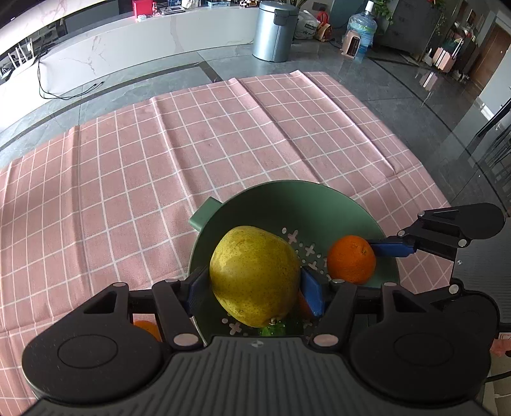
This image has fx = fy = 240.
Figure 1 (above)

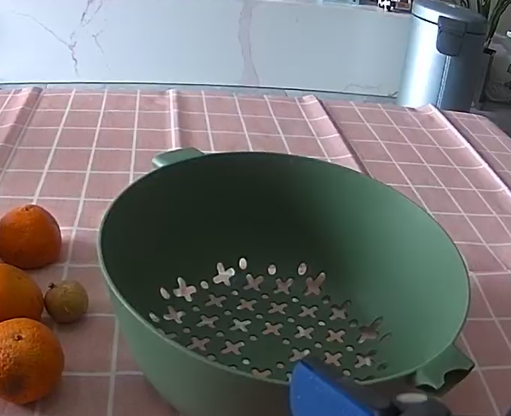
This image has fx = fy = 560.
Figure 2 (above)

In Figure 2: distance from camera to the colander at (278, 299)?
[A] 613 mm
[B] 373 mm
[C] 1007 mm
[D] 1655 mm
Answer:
[B] 373 mm
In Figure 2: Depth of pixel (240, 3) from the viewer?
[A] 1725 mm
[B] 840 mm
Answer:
[A] 1725 mm
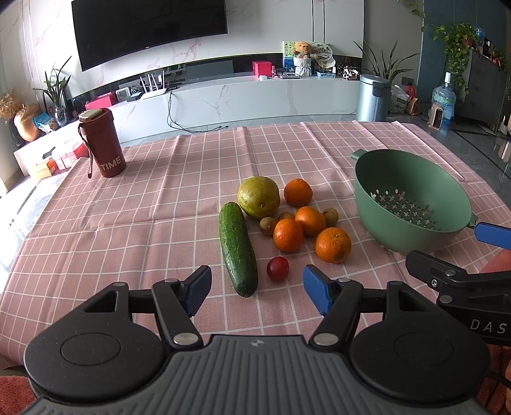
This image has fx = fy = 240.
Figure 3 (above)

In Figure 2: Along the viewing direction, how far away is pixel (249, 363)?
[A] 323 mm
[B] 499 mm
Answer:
[A] 323 mm
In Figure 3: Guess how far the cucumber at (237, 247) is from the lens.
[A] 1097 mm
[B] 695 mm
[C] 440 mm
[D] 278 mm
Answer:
[D] 278 mm
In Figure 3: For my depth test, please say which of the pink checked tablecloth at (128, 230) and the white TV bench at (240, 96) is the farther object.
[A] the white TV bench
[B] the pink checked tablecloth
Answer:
[A] the white TV bench
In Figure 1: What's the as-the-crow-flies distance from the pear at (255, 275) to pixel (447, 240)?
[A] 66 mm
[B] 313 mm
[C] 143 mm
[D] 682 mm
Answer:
[C] 143 mm
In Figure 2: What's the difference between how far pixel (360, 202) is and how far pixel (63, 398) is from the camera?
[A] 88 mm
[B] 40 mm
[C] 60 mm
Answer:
[A] 88 mm
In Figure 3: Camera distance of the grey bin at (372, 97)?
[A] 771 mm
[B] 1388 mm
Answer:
[B] 1388 mm
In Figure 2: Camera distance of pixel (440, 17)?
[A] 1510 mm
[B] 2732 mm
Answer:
[A] 1510 mm
